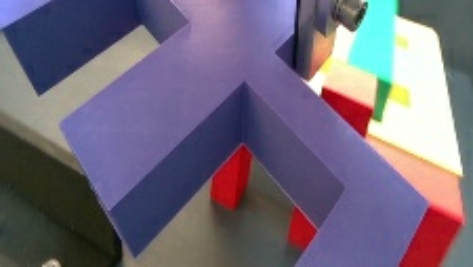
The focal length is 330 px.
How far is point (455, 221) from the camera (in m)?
0.185
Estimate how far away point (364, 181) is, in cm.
10.3
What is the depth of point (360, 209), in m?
0.098
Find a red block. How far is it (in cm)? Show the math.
Position in the image: (347, 91)
Edge pixels: (322, 89), (372, 105)
Span in pixels = sqrt((372 - 322)^2 + (105 - 89)^2) = 52 px
Physical span ≈ 2.8 cm
Distance = focal length * physical span / span in pixels = 330 * 2.8 / 52 = 17.8 cm
